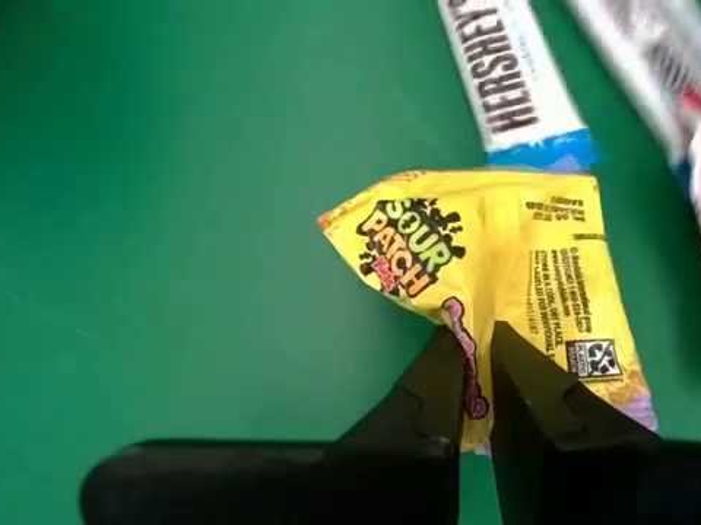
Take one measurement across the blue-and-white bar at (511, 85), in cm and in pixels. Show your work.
Real size ≈ 2.8 cm
Opposite edges: (469, 99), (558, 71)
Size in the image = sqrt((558 - 469)^2 + (99 - 71)^2) = 93 px
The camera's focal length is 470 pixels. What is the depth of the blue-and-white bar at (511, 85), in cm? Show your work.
Distance = focal length * real size / size in the image = 470 * 2.8 / 93 = 14.2 cm
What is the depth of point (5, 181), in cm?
14.8
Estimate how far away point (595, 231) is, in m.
0.118
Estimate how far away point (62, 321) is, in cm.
13.8
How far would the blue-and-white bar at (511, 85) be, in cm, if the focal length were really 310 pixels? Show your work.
Distance = focal length * real size / size in the image = 310 * 2.8 / 93 = 9.3 cm
